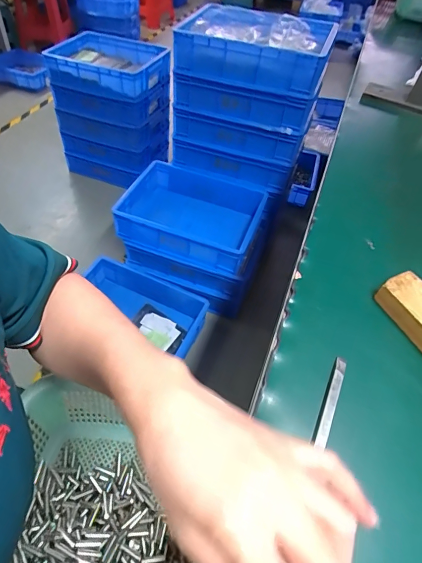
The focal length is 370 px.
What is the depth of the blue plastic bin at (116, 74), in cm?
143.1
